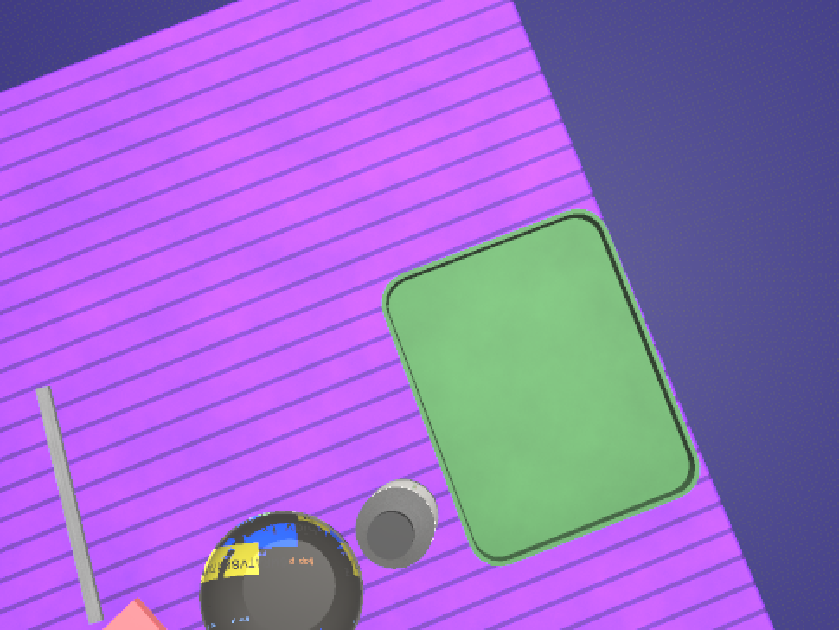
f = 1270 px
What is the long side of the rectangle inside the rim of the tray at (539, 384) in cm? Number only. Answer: 22
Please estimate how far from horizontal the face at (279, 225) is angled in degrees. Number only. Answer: 0
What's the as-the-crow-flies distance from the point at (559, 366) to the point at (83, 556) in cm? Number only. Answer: 38
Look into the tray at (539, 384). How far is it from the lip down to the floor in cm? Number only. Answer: 3
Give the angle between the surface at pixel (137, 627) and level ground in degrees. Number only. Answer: 0
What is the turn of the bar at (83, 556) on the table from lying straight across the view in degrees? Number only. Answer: 75
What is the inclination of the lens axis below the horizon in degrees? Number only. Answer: 86
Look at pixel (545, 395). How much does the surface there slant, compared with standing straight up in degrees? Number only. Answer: 90
